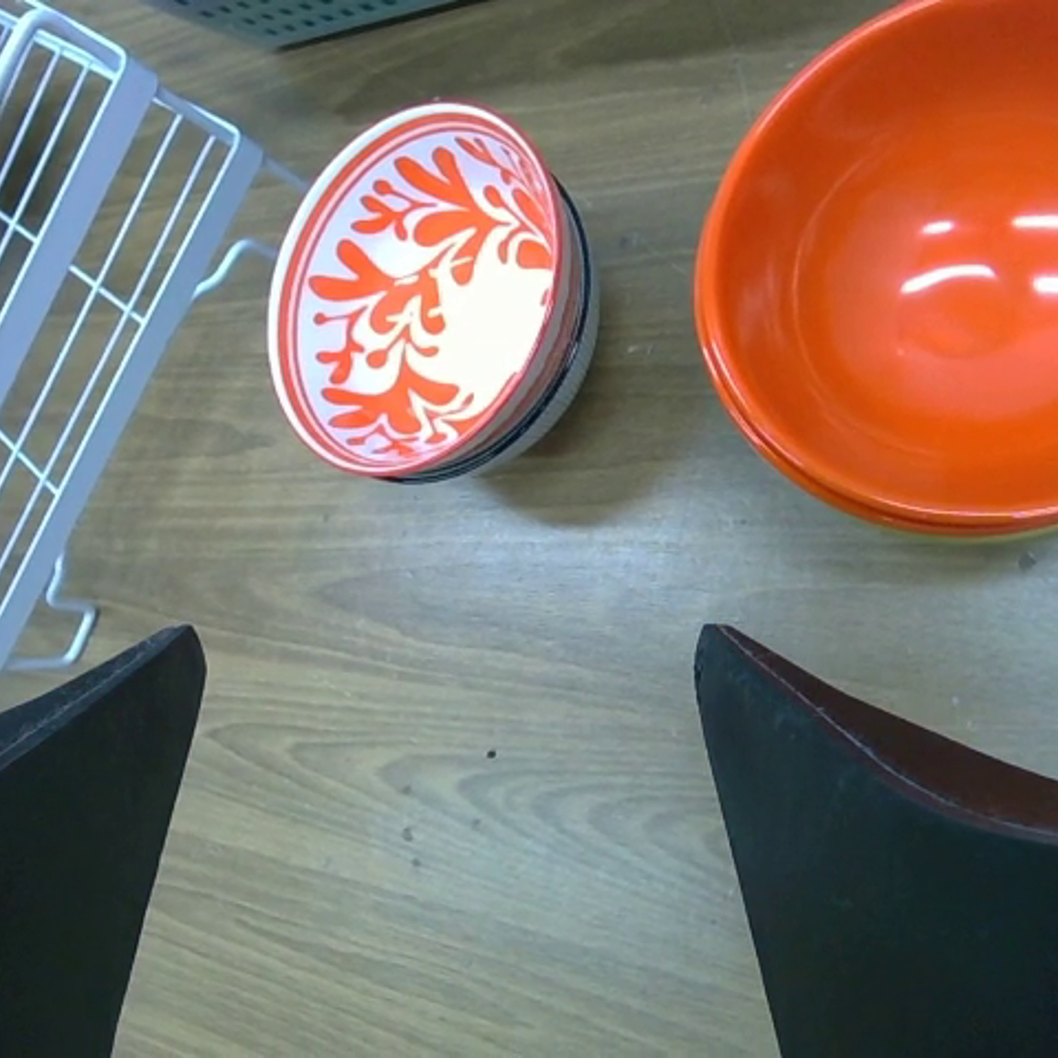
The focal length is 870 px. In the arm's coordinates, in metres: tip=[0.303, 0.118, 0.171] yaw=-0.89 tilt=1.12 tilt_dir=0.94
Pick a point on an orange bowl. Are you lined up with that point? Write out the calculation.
Orange bowl: pixel (937, 307)
Spot straight below the gripper: (688, 667)
Offset right in the picture ~ 0.083 m
Offset up in the picture ~ 0.080 m
Picture right, in the arm's axes = (cos(yaw), sin(yaw)) = (cos(-0.89), sin(-0.89)) = (0.629, -0.777)
Picture up, in the arm's axes = (-sin(yaw), cos(yaw)) = (0.777, 0.629)
Move = offset right * picture right + offset up * picture up = 0.083 * (0.629, -0.777) + 0.080 * (0.777, 0.629) = (0.114, -0.014) m
New position = tip + move = (0.303, 0.118) + (0.114, -0.014) = (0.417, 0.104) m
Distance to move = sqrt(0.114**2 + (-0.014)**2) = 0.115 m
Lined up (within 0.02 m)? 0.115 >= 0.02, so no
